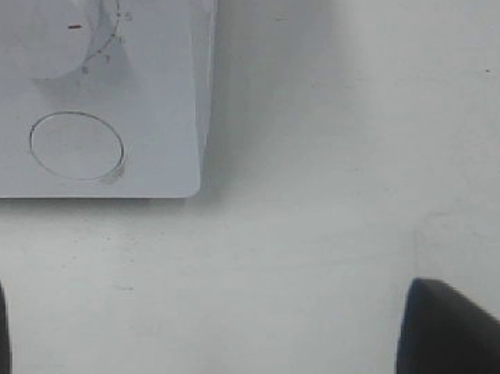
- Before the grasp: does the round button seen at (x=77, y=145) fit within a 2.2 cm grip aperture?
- No
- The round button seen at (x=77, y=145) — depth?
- Approx. 26.2 cm
